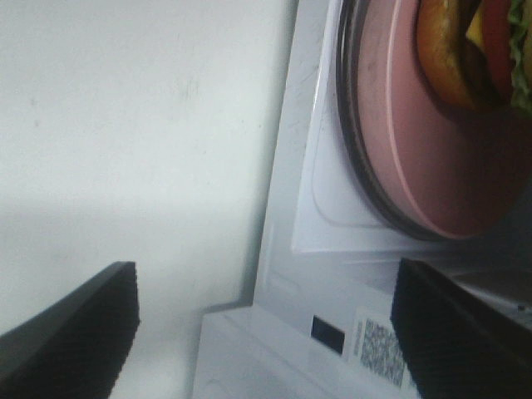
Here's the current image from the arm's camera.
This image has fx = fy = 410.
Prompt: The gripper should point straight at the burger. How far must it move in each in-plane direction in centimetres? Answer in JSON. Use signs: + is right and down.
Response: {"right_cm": 11.4, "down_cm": -6.3}

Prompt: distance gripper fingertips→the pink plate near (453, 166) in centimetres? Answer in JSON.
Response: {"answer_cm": 21.4}

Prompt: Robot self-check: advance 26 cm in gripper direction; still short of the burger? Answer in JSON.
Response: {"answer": false}

